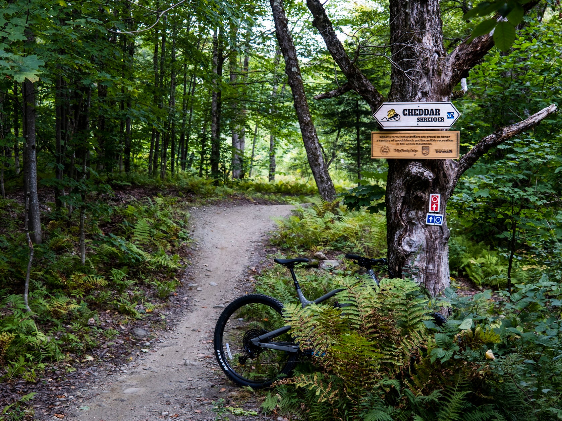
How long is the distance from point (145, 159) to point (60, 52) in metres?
15.0

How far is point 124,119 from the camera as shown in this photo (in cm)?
1141

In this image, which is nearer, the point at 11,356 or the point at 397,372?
the point at 397,372

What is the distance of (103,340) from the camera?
5.36 meters

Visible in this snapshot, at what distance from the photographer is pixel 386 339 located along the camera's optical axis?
3.47 meters

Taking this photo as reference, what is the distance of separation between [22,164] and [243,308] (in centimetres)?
973

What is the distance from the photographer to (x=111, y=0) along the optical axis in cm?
677

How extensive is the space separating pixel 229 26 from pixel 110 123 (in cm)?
630

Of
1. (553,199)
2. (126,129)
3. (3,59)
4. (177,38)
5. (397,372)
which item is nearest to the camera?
(397,372)

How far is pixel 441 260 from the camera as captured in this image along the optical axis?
173 inches

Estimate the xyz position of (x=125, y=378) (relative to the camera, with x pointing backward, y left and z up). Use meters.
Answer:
(-4.66, 1.91, -2.08)

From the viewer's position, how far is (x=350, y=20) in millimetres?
16284

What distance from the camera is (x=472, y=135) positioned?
9.04m

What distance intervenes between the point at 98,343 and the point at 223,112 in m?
13.2

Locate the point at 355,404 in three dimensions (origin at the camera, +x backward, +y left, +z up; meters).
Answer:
(-3.18, -0.60, -1.57)

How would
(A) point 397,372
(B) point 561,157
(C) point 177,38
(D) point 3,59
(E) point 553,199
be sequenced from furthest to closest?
(C) point 177,38 > (E) point 553,199 > (B) point 561,157 > (D) point 3,59 > (A) point 397,372

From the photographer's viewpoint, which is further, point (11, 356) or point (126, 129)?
point (126, 129)

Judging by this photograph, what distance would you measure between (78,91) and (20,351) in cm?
388

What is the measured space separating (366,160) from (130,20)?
1361 centimetres

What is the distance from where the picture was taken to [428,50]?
4370 mm

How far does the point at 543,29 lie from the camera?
323 inches

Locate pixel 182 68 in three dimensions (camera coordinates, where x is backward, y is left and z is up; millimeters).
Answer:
(-14397, 3679, 5255)
